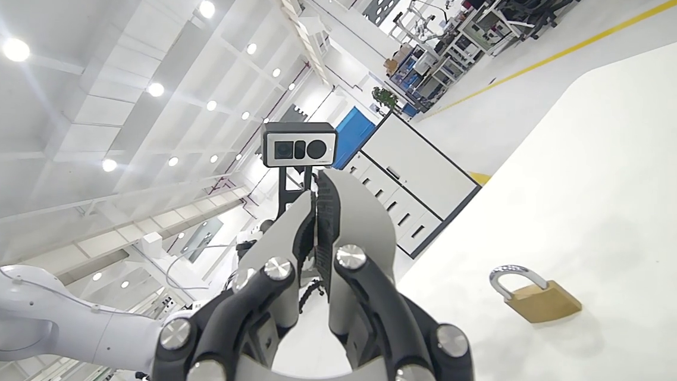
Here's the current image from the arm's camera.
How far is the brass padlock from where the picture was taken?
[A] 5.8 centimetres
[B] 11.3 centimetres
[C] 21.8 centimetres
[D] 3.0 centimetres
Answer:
C
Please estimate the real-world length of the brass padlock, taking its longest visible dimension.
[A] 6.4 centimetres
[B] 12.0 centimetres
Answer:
A
